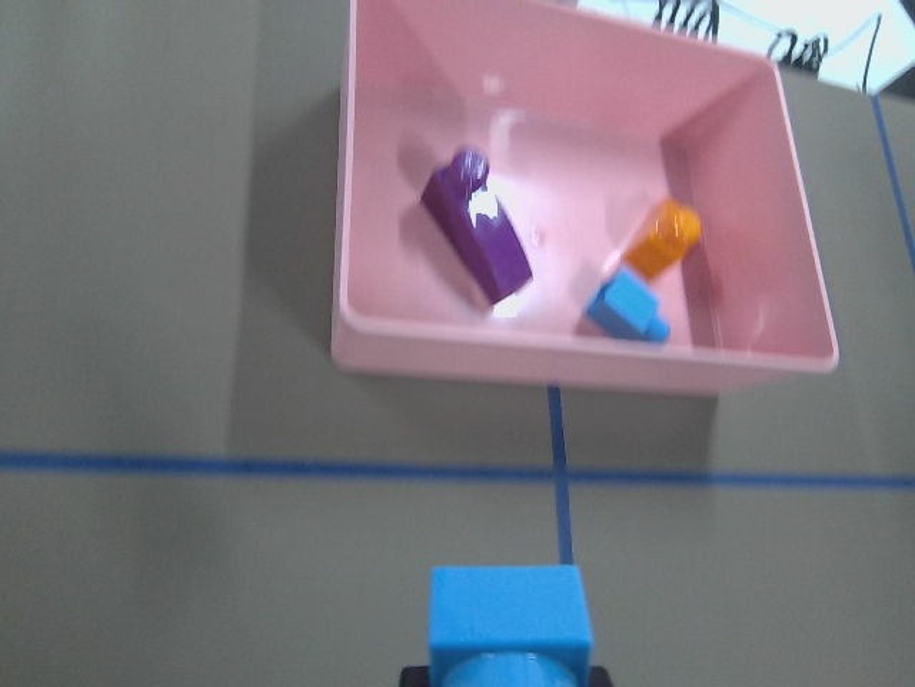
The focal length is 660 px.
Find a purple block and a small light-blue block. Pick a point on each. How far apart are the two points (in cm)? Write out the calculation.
Purple block: at (468, 211), depth ≈ 45.3 cm
Small light-blue block: at (488, 608), depth ≈ 14.2 cm
Gap in the image plane ≈ 14.9 cm
Depth gap = 45.3 - 14.2 = 31.1 cm
Total distance = √(gap in the image plane² + depth gap²) = √(14.9² + 31.1²) = 34.5 cm
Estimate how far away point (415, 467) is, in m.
0.42
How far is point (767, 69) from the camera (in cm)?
50.4
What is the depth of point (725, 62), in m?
0.52
